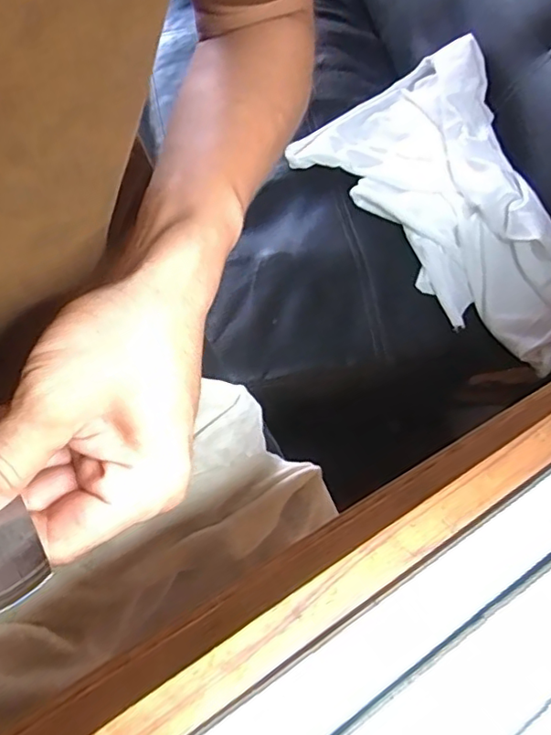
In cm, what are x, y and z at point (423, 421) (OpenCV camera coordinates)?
(18.2, 6.5, 72.3)

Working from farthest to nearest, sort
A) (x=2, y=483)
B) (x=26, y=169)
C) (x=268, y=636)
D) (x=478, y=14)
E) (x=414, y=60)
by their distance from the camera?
(x=414, y=60) > (x=478, y=14) > (x=26, y=169) > (x=2, y=483) > (x=268, y=636)

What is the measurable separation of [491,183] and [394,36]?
1.706ft

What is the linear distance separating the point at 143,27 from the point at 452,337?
0.606 m

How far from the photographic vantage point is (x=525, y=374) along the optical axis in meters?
0.745

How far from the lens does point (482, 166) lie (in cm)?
74.4

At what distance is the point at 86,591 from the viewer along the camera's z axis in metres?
0.392

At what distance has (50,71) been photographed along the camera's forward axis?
0.742ft

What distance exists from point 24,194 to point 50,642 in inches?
10.93

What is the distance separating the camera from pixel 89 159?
259 mm

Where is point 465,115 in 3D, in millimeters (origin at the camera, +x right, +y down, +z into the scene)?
(262, -349, 778)

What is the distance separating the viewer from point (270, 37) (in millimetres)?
332

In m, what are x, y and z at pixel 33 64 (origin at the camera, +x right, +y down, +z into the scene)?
(-0.098, -0.123, 0.219)

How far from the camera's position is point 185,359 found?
226 millimetres

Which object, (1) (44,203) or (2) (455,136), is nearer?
(1) (44,203)

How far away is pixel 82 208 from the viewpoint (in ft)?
0.890

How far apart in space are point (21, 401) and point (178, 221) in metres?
0.102

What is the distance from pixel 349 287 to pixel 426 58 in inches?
19.08

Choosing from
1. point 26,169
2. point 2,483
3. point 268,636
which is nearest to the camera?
point 268,636

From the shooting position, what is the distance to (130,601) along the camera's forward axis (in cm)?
40.7

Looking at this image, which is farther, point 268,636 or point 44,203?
point 44,203

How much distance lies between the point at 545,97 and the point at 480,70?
0.351 feet

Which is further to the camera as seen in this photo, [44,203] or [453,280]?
[453,280]
